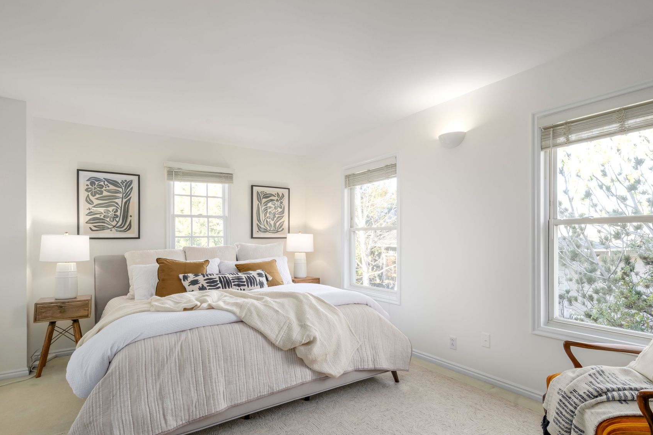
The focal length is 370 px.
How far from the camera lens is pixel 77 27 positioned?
2.15 metres

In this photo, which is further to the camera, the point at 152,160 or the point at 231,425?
the point at 152,160

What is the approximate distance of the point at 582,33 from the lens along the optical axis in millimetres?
2353

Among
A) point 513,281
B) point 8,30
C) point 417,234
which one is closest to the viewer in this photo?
point 8,30

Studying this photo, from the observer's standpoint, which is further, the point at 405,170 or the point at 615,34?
the point at 405,170

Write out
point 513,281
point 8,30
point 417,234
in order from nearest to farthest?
1. point 8,30
2. point 513,281
3. point 417,234

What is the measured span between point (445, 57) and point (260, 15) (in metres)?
1.31

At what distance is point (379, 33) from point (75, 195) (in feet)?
11.0

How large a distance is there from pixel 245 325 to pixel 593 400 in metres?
1.84

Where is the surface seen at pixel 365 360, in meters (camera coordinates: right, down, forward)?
(0.29, 1.09, 2.72)

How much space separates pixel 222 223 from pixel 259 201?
0.58 meters

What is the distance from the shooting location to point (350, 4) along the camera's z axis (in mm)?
2001

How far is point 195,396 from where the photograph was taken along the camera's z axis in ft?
6.48

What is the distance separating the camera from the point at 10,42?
2305mm

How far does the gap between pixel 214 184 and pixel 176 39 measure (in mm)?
2462

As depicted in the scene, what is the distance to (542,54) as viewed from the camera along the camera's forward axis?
2588mm

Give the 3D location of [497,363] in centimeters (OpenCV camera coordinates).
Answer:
(137, 118, 292)

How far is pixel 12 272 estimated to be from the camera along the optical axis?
3089 mm

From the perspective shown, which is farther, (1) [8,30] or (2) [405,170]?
(2) [405,170]

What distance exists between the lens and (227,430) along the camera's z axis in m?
2.22

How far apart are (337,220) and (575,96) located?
278 cm

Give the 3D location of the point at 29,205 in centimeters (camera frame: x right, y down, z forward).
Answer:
(-277, -11, 335)

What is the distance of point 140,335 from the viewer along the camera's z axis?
6.52ft
